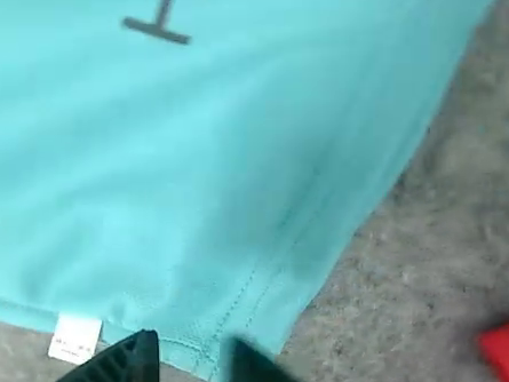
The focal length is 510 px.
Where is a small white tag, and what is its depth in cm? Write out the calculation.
Position in the image: (74, 340)
Opposite edges: (54, 332), (96, 344)
Apparent size = sqrt((96 - 54)^2 + (344 - 332)^2) = 44 px
Real size ≈ 1.6 cm
Depth = focal length * real size / apparent size = 510 * 1.6 / 44 = 18.5 cm
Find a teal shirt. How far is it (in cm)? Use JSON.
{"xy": [158, 159], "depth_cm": 16.7}
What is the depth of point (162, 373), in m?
0.20
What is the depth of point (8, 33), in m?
0.15
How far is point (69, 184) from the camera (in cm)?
17.0
